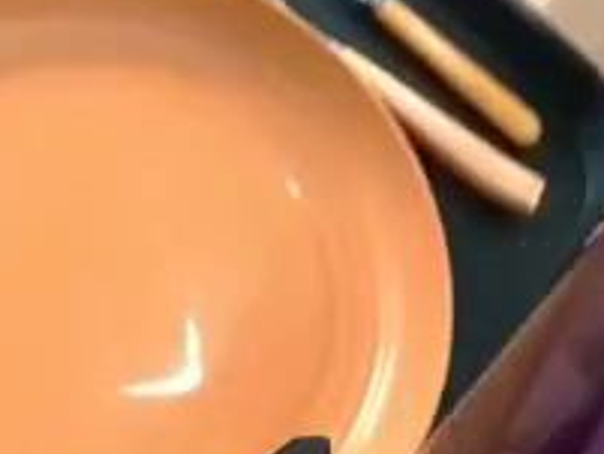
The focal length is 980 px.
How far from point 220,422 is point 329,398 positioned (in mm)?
43

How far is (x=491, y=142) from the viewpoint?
1.530 ft

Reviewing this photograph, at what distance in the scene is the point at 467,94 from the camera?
1.518 ft

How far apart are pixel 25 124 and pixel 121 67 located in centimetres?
4.6

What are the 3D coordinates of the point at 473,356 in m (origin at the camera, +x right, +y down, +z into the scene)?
(0.075, 0.056, 0.414)

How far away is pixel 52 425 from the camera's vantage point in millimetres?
334

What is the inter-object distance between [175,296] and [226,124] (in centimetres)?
7.7

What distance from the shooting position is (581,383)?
189 millimetres

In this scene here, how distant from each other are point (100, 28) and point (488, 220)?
186 mm

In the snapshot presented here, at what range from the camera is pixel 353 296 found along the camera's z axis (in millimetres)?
392

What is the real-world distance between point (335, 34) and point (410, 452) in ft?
0.66

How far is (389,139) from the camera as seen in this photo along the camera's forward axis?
402 millimetres

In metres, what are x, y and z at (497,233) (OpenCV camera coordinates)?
(0.091, 0.003, 0.447)

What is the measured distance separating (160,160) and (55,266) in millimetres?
61

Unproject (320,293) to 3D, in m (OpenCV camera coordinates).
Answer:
(0.008, 0.027, 0.392)

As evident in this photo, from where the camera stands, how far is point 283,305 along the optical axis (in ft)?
1.26

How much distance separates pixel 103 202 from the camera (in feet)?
1.23

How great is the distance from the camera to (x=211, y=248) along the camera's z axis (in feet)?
1.26
